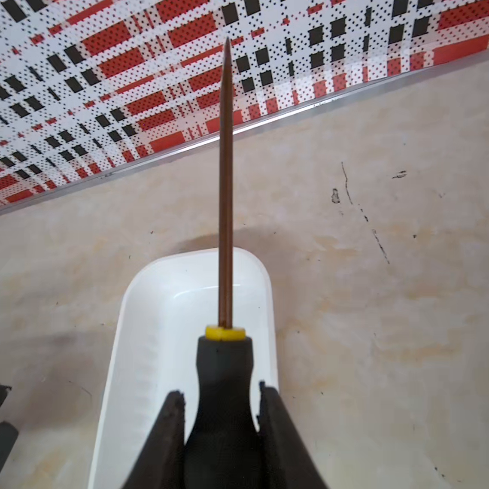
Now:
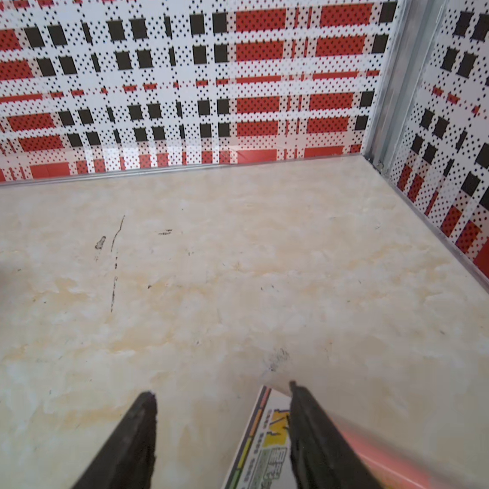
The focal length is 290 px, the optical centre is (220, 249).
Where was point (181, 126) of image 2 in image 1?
[366, 37]
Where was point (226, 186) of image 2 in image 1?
[444, 104]
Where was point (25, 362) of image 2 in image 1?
[337, 312]
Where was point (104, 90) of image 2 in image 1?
[285, 21]
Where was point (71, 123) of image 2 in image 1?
[247, 67]
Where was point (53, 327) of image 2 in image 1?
[341, 281]
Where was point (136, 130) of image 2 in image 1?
[313, 56]
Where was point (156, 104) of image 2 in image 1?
[342, 19]
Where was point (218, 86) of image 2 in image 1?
out of view
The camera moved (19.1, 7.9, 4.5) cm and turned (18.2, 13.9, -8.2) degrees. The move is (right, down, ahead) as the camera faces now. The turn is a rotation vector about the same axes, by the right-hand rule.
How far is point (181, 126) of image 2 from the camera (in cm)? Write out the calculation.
Match in image 1: (366, 37)
Lens distortion: small, but non-square pixels can throw off triangulation
Depth ≈ 47.3 cm
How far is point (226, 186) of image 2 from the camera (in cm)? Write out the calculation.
Match in image 1: (444, 104)
Lens distortion: small, but non-square pixels can throw off triangulation
Depth ≈ 41.9 cm
